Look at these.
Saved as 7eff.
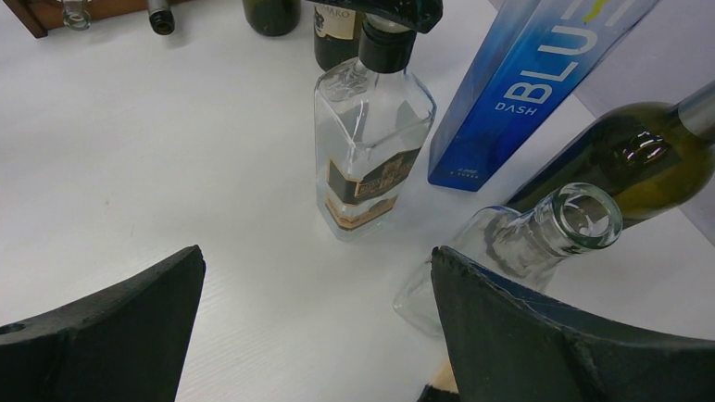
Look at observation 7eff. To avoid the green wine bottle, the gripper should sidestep left.
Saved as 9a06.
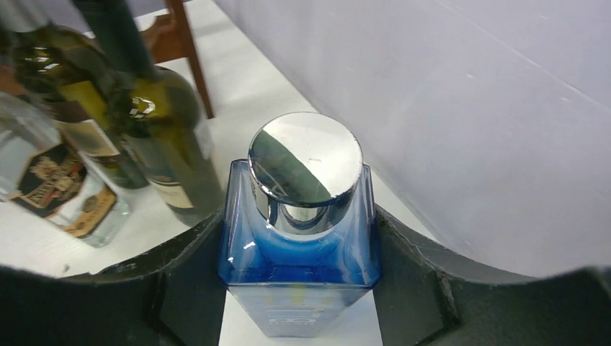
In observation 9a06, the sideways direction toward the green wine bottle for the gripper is left.
